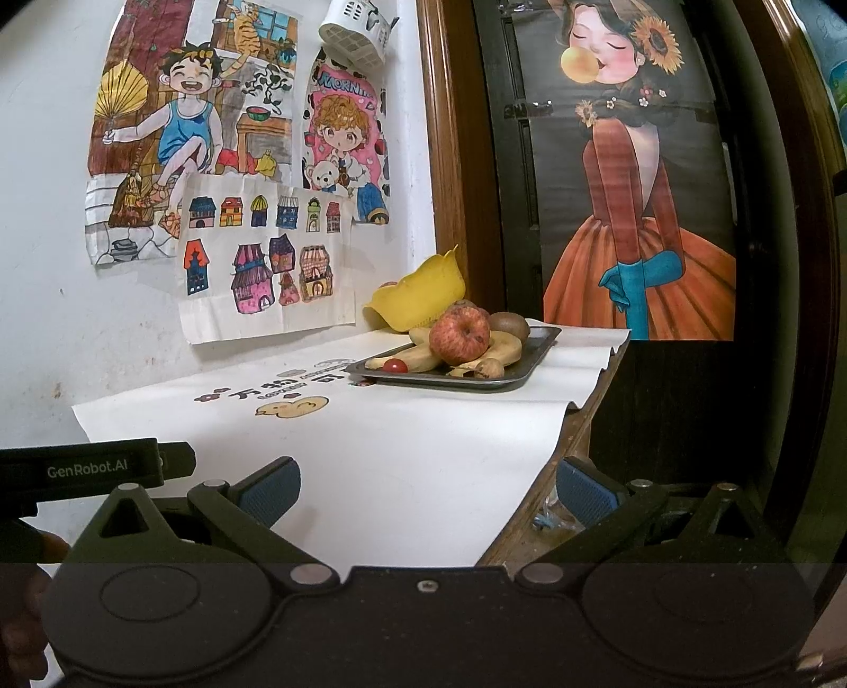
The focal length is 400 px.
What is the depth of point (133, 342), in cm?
41.4
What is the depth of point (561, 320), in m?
1.038
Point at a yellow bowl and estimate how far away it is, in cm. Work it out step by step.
Position in the image: (416, 302)
Endpoints: (384, 318), (460, 272)
Size in the image = √((460 - 384)² + (318 - 272)²) = 89 px
Real size ≈ 16.6 cm
Distance = focal length × real size / size in the image = 400 × 16.6 / 89 = 74.6 cm
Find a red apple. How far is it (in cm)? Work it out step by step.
Position in the image: (460, 337)
Endpoints: (441, 358), (482, 313)
Size in the image = √((482 - 441)² + (358 - 313)²) = 61 px
Real size ≈ 6.6 cm
Distance = focal length × real size / size in the image = 400 × 6.6 / 61 = 43.3 cm
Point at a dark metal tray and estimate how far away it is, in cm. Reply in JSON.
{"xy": [519, 373], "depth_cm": 36.6}
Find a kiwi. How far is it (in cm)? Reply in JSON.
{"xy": [504, 318], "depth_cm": 53.8}
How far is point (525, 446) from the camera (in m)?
0.242
